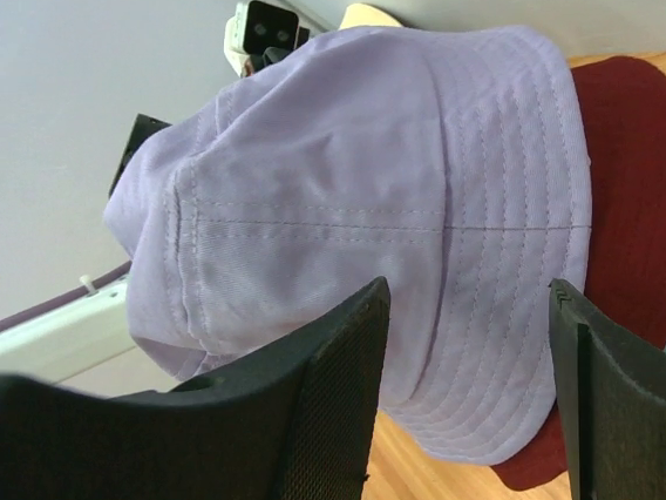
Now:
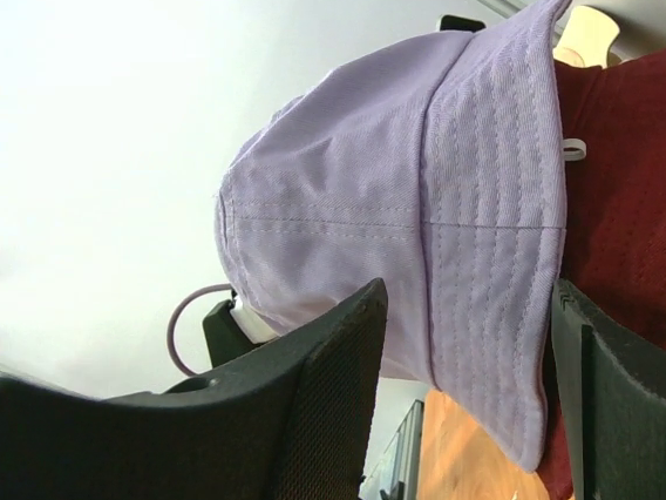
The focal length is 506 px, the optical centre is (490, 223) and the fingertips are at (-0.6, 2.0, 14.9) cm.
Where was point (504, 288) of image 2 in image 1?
[533, 286]
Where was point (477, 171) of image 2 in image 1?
[505, 179]
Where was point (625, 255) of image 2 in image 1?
[632, 252]
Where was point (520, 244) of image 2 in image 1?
[549, 244]
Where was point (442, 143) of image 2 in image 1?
[469, 152]
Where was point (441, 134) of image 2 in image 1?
[467, 144]
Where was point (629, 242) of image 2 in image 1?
[633, 242]
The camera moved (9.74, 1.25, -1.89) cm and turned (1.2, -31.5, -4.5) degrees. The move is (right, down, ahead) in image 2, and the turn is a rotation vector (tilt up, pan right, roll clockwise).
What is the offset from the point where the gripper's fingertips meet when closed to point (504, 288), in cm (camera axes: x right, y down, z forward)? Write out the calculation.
Match in image 1: (533, 286)
Lens distortion: small
With the camera's turn undone = (533, 286) rotated by (-1.2, 31.5, 4.5) degrees = (855, 330)
Parallax in x = 855 - 504 = 351 px
Pixels from centre = 855 - 490 = 365 px
Depth = (focal length * move right - pixels from centre * move ahead) / parallax = (506 * 9.74 - 365 * (-1.89)) / 351 = (4928.44 - (-689.85)) / 351 = 5618.29 / 351 = 16.0 cm
Right of the camera = (x - centre x) * depth / focal length = (504 - 490) * 16.0 / 506 = 0.4 cm
Down from the camera = (y - centre y) * depth / focal length = (288 - 223) * 16.0 / 506 = 2.1 cm
Offset = (right, down, depth) - fingertips = (0.4, 2.1, 16.0) - (-0.6, 2.0, 14.9) = (1.0, 0.1, 1.1) cm
Between the fingers? maybe
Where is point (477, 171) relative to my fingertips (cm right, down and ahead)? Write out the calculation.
Match in image 1: (505, 179)
Lens distortion: small
With the camera's turn undone = (505, 179) rotated by (-1.2, 31.5, 4.5) degrees = (825, 197)
Parallax in x = 825 - 477 = 348 px
Pixels from centre = 825 - 490 = 335 px
Depth = (focal length * move right - pixels from centre * move ahead) / parallax = (506 * 9.74 - 335 * (-1.89)) / 348 = (4928.44 - (-633.15)) / 348 = 5561.59 / 348 = 16.0 cm
Right of the camera = (x - centre x) * depth / focal length = (477 - 490) * 16.0 / 506 = -0.4 cm
Down from the camera = (y - centre y) * depth / focal length = (171 - 223) * 16.0 / 506 = -1.6 cm
Offset = (right, down, depth) - fingertips = (-0.4, -1.6, 16.0) - (-0.6, 2.0, 14.9) = (0.2, -3.6, 1.1) cm
Between the fingers? no
